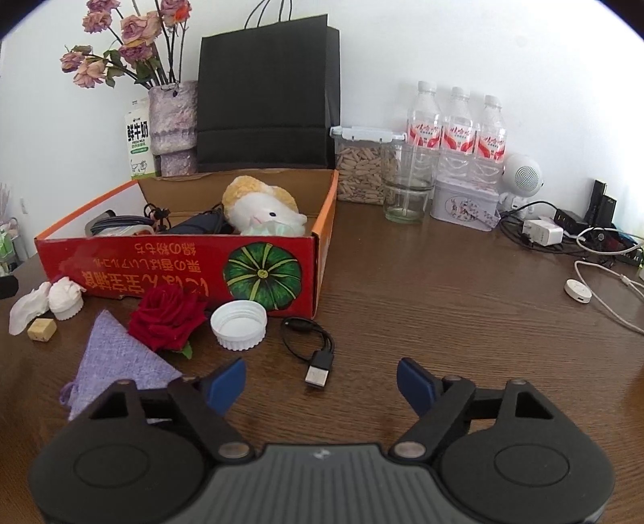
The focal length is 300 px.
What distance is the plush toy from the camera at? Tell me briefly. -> From where the picture was taken, the plush toy is about 0.276 meters away.
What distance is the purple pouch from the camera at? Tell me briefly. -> From where the picture was taken, the purple pouch is about 0.156 meters away.
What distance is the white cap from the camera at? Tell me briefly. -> From where the picture was taken, the white cap is about 0.205 meters away.
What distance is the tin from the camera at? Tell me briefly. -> From where the picture was taken, the tin is about 0.409 meters away.
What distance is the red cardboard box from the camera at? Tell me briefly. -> From where the picture was taken, the red cardboard box is about 0.215 meters away.
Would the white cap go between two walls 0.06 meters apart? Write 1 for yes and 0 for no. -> 1
